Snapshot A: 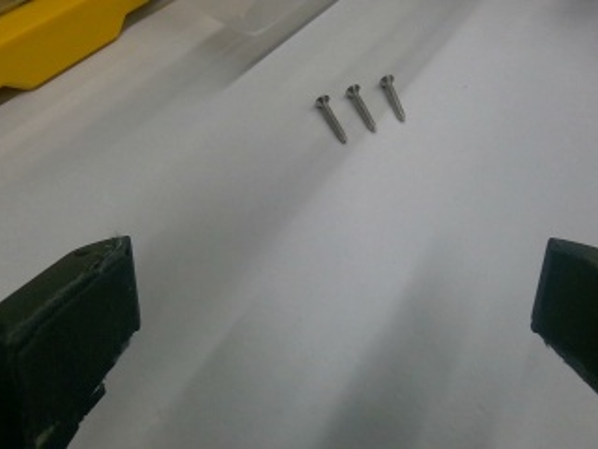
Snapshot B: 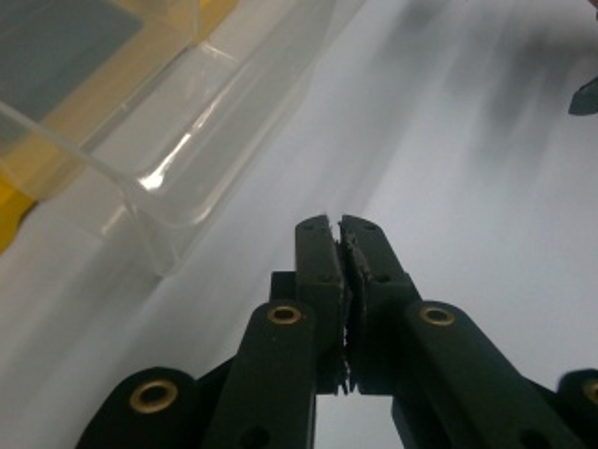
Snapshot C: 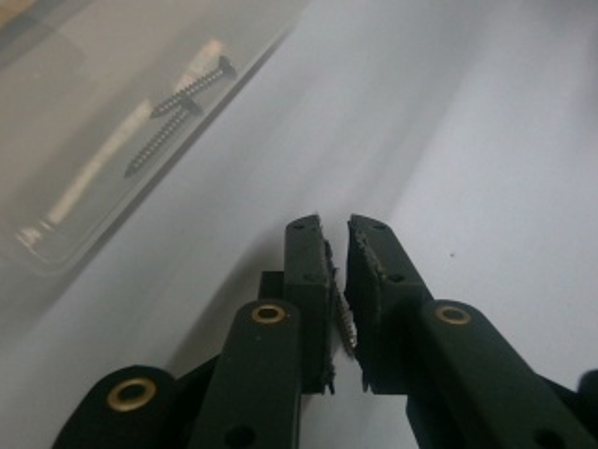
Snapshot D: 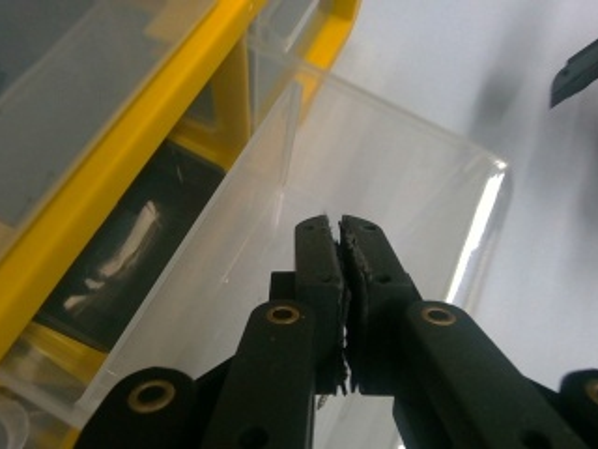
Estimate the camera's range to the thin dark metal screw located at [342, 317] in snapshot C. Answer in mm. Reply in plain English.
Looks like 97 millimetres.
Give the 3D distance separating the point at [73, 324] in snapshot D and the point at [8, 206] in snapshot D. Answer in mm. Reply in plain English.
Somewhere around 102 millimetres.
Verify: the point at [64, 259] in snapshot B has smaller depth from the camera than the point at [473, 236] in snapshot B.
yes
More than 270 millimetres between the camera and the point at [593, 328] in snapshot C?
no
